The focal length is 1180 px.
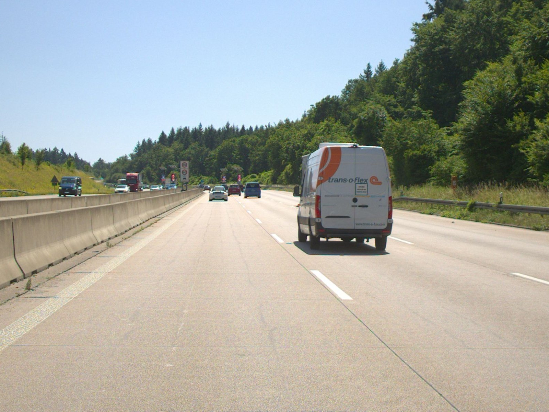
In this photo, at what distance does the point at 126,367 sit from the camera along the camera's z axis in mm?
10460

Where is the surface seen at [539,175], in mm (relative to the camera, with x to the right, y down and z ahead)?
(15832, -1815, 70336)

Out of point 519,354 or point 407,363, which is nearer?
point 407,363

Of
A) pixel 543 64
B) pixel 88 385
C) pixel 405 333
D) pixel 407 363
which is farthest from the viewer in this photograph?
pixel 543 64

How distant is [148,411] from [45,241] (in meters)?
13.6

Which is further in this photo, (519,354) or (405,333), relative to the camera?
(405,333)

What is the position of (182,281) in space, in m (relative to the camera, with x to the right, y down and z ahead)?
(-1.59, 1.29, 20.17)

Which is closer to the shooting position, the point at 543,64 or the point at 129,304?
the point at 129,304

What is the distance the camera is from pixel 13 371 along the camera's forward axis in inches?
401

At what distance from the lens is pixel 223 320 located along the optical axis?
46.8 ft

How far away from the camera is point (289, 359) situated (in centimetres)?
1113

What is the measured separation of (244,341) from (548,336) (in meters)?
3.49

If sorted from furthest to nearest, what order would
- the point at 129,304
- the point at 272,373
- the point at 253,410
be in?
the point at 129,304 > the point at 272,373 > the point at 253,410

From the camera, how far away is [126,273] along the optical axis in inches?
859

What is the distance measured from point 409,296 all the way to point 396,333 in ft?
15.1

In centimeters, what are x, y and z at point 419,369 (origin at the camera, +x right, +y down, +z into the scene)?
(130, 145, 1057)

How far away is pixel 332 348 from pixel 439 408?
326cm

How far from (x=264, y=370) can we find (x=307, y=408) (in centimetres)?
179

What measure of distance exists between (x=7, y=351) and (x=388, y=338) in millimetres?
4078

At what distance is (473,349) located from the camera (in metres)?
12.0

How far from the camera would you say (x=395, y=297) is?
17.6m

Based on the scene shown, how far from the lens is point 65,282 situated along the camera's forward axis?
19.7 metres

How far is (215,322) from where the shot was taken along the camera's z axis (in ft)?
46.4
